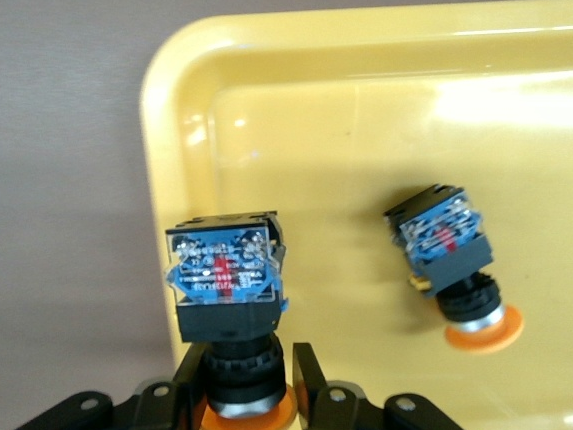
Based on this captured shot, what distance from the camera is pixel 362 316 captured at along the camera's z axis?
216mm

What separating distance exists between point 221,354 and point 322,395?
37 mm

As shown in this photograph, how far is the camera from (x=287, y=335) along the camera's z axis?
0.214 m

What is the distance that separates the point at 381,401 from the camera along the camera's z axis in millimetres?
228

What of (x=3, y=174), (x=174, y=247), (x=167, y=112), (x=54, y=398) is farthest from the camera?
(x=54, y=398)

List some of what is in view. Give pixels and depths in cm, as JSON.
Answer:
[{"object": "yellow button", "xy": [227, 310], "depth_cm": 12.3}]

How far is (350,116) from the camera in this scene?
0.196 m

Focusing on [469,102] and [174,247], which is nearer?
[174,247]

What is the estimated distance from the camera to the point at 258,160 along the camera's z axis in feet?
0.643

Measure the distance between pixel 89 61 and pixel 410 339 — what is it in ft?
0.732

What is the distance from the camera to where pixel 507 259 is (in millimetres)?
217

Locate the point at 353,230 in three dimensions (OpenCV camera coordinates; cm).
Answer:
(3.5, 0.8, 20.6)

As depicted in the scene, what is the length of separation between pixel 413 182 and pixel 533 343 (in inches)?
4.93

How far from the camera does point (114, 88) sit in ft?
0.609

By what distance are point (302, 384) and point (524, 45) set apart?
0.578 feet

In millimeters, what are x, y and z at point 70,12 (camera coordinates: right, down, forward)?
(-100, -94, 178)

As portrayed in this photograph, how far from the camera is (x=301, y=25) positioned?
161 millimetres

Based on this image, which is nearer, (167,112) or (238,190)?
(167,112)
